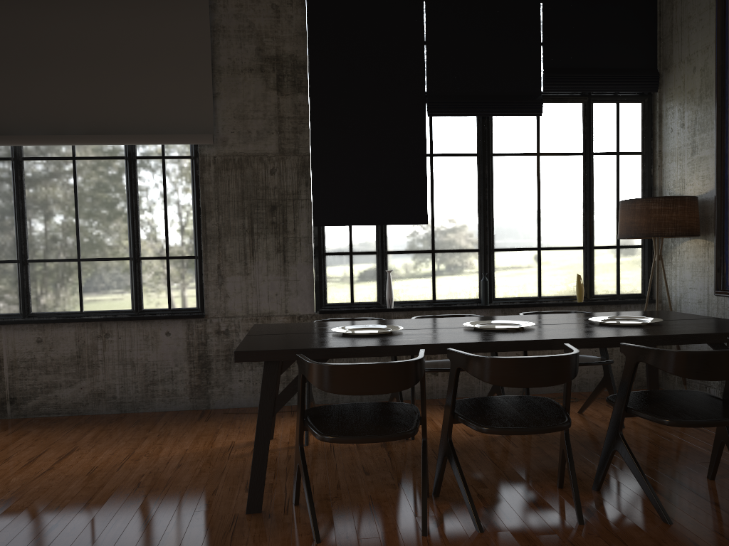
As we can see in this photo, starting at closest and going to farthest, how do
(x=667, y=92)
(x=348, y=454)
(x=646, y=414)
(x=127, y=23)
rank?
(x=646, y=414)
(x=348, y=454)
(x=127, y=23)
(x=667, y=92)

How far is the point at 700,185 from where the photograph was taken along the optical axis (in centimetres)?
628

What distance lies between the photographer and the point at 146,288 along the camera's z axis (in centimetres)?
657

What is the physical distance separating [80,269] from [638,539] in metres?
5.61

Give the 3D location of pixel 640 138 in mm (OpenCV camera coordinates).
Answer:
(3067, -1719, 7016)

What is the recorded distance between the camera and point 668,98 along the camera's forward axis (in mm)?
6776

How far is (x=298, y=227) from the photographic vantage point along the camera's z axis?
6597 millimetres

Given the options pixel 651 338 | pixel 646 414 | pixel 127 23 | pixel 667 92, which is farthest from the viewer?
pixel 667 92

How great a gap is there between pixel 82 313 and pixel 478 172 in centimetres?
443

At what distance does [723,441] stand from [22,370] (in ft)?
20.5

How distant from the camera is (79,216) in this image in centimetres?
647

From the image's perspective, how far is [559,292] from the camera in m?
7.02

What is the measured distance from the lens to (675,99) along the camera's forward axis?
6.66 metres

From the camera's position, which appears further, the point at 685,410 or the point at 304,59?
the point at 304,59

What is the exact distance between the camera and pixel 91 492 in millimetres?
4280

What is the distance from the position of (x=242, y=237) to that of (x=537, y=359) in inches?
155

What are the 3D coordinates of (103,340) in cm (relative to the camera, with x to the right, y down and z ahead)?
(-267, 49, 646)

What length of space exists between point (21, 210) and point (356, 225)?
3.40 metres

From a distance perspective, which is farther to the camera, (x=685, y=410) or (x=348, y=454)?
(x=348, y=454)

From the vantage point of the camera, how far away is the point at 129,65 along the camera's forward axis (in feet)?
20.7

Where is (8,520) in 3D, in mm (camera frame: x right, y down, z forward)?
(-2172, 1384, 3846)

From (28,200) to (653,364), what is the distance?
5.94m

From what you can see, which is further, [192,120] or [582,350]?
[582,350]
